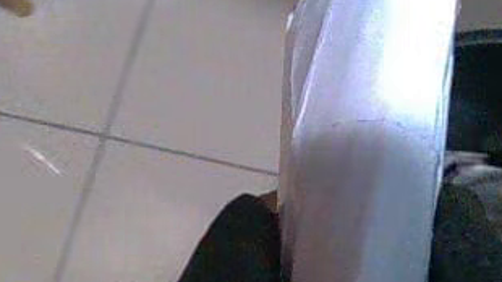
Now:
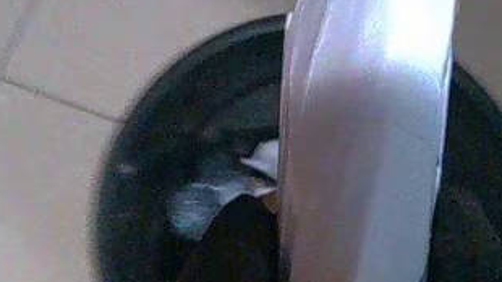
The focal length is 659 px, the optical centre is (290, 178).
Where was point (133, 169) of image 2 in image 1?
hidden
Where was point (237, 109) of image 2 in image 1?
hidden
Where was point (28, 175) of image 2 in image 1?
[149, 227]
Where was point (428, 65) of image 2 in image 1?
on the gripper
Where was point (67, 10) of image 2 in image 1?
[162, 66]
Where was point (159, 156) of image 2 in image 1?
hidden
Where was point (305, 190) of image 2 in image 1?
on the gripper
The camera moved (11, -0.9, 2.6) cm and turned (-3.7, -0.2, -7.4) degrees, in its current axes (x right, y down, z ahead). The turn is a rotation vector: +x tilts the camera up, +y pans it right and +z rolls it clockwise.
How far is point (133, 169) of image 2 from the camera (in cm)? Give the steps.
Match in image 1: hidden, so can't triangulate
Estimated depth: about 38.6 cm
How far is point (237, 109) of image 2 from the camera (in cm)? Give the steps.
Match in image 1: hidden, so can't triangulate
Estimated depth: about 47.0 cm
